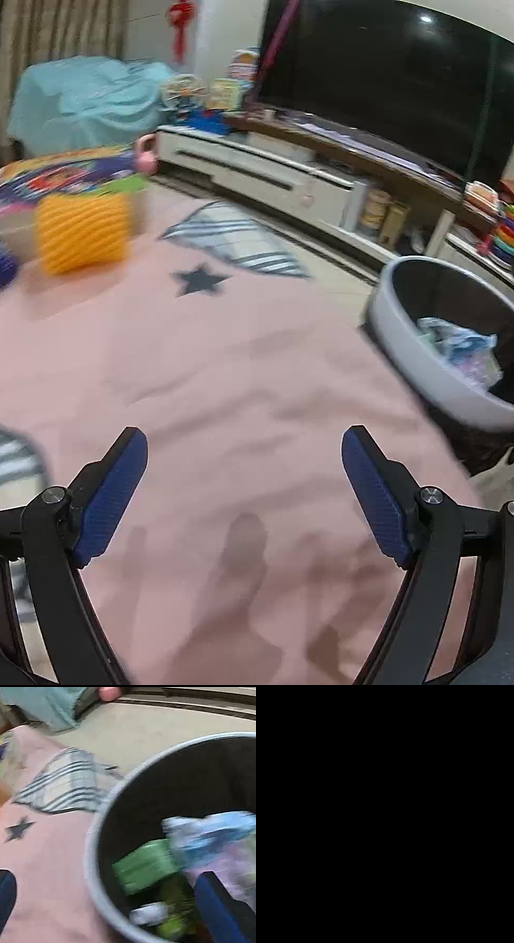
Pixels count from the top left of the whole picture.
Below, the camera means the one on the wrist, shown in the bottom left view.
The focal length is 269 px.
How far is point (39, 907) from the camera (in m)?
0.229
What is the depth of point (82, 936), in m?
0.188
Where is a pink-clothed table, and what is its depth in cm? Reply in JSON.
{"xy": [55, 938], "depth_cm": 19.8}
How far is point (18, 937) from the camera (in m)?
0.214
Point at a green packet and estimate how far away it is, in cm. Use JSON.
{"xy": [142, 868], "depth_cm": 21.9}
